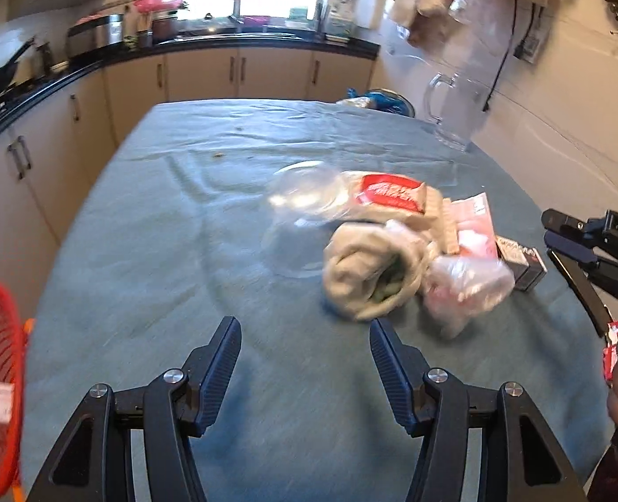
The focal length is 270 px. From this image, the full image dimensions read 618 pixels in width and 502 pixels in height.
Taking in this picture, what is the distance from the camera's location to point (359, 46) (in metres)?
1.209

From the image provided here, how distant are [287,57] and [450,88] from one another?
3.273 feet

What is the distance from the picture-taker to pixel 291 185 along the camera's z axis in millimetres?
170

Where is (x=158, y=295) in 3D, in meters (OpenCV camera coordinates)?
(-0.101, 0.030, 0.162)

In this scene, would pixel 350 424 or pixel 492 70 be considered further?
pixel 492 70

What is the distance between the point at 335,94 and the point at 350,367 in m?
1.437

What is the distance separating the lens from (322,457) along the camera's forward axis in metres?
0.113

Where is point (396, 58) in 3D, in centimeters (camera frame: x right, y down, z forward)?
(40.3, -88.3, 97.1)

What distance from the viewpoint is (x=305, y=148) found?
0.332m

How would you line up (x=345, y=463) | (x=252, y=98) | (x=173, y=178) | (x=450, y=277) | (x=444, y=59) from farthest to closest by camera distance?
1. (x=252, y=98)
2. (x=444, y=59)
3. (x=173, y=178)
4. (x=450, y=277)
5. (x=345, y=463)

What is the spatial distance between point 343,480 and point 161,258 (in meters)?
0.189

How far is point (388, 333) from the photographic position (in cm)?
10.3

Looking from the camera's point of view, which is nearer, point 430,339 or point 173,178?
point 430,339

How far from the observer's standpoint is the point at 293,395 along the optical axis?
0.136 m

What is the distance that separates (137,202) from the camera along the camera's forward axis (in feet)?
0.716

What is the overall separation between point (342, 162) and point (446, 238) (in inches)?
6.53

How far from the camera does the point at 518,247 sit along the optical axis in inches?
8.48
